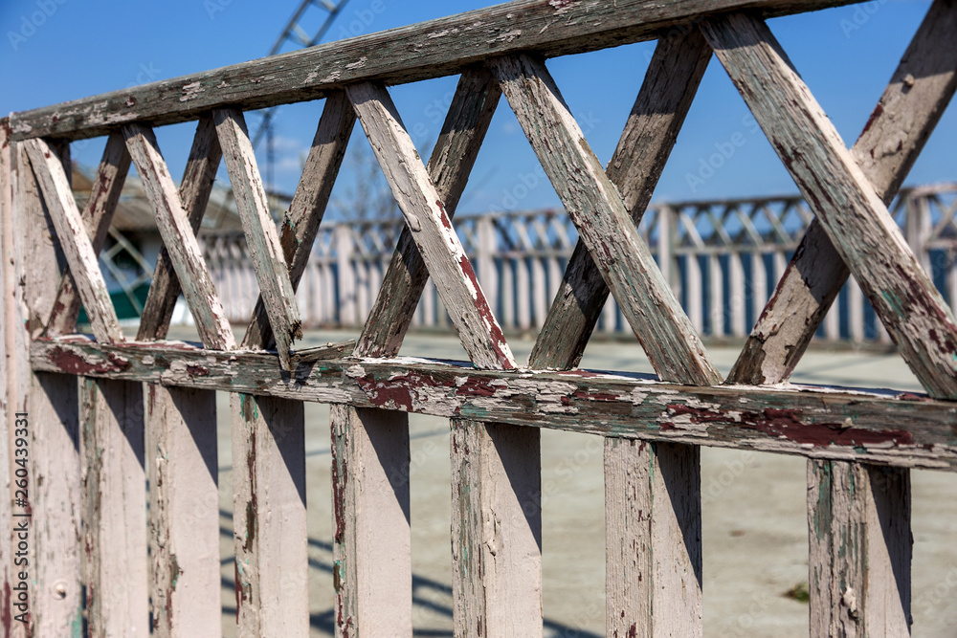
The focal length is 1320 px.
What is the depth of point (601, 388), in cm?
163.2
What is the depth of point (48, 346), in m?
2.38
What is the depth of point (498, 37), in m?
1.67
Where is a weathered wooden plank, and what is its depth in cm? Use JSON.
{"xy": [633, 187], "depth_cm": 161.8}
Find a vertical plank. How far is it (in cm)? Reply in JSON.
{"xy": [260, 231], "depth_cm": 194.3}
